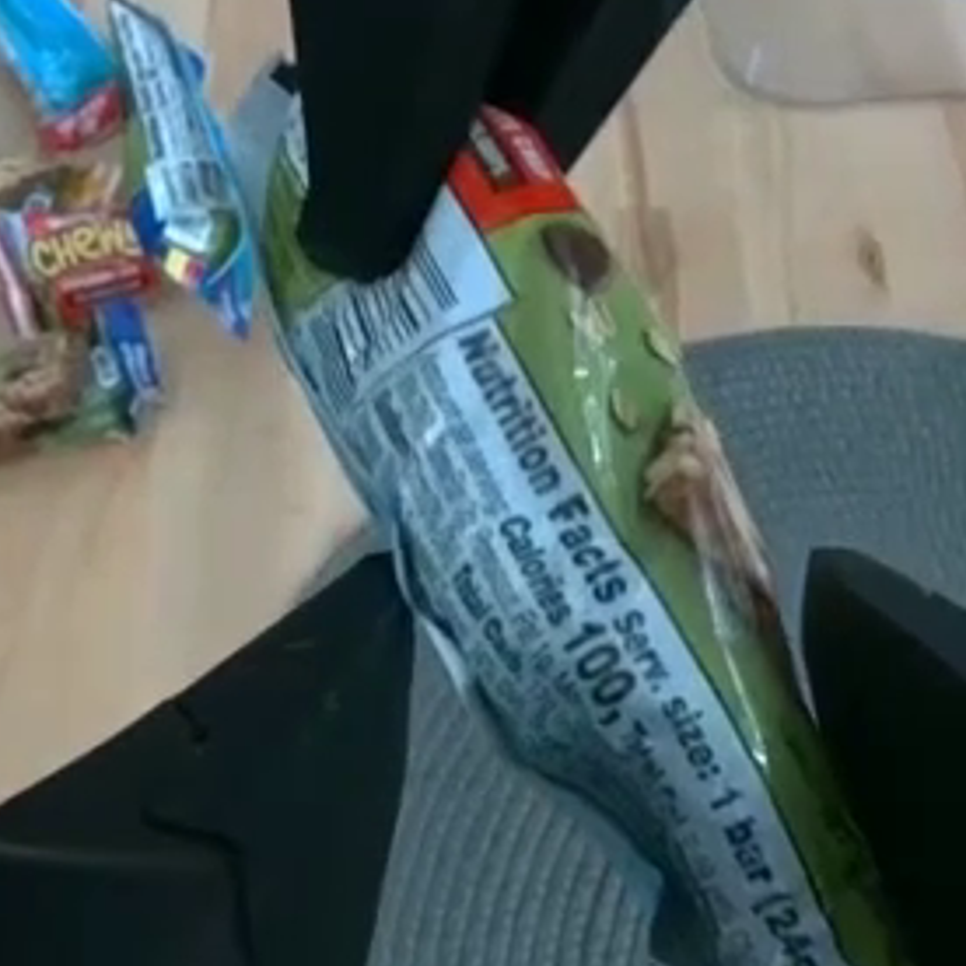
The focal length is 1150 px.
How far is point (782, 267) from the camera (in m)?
0.355
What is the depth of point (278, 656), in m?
0.081
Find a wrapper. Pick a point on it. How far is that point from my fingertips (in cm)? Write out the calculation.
Where the fingertips would meet: pixel (636, 614), depth ~ 10.9 cm
Wrapper: pixel (488, 369), depth ~ 10.2 cm
Forward = object depth - fingertip depth = 10.2 - 10.9 = -0.7 cm
Right of the fingertips ~ -1.4 cm
Down from the fingertips ~ -2.3 cm
Distance = sqrt(forward**2 + right**2 + down**2) = sqrt((-0.7)**2 + (-1.4)**2 + (-2.3)**2) = 2.8 cm
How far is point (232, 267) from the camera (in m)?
0.302
